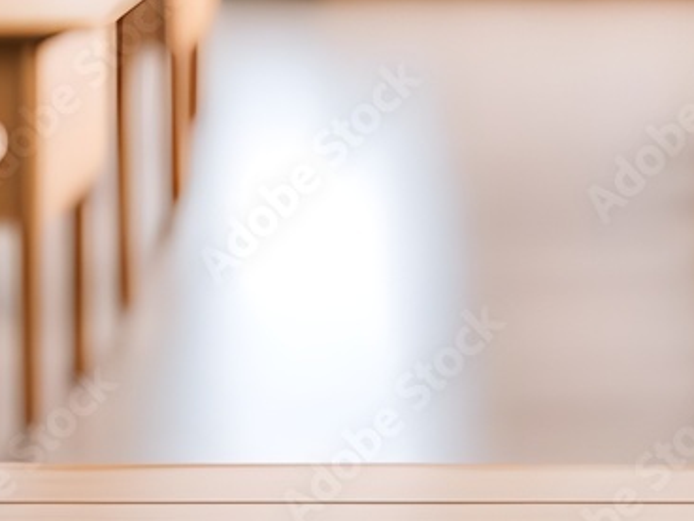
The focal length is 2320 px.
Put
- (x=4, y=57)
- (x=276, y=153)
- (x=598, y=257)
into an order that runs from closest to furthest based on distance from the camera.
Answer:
(x=4, y=57) → (x=598, y=257) → (x=276, y=153)

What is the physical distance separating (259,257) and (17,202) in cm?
140

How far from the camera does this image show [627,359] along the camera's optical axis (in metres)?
3.77

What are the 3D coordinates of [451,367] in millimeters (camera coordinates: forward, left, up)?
(3739, -168, -171)

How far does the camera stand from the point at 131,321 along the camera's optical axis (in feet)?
13.5

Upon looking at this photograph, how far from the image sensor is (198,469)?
3.92ft

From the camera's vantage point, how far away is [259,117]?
21.6ft

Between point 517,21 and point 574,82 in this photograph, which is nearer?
point 574,82

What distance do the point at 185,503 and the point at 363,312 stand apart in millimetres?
3035

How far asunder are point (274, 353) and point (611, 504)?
276 cm

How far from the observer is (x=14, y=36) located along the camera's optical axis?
3.16 m

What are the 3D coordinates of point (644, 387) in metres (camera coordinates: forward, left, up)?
(3.59, -0.46, -0.20)

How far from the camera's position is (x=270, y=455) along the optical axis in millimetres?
3204

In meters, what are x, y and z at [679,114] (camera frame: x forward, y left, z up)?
(6.53, -0.94, 0.41)

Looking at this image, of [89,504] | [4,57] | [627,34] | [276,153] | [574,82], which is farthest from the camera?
[627,34]

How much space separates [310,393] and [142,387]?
0.88 ft

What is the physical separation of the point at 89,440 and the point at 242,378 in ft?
1.37

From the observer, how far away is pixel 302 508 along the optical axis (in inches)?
43.4

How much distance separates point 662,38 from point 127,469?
752 cm

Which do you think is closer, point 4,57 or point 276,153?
point 4,57

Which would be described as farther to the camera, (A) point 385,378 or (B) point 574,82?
(B) point 574,82

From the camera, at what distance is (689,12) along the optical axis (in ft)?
31.3

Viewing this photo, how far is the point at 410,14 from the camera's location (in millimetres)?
9672
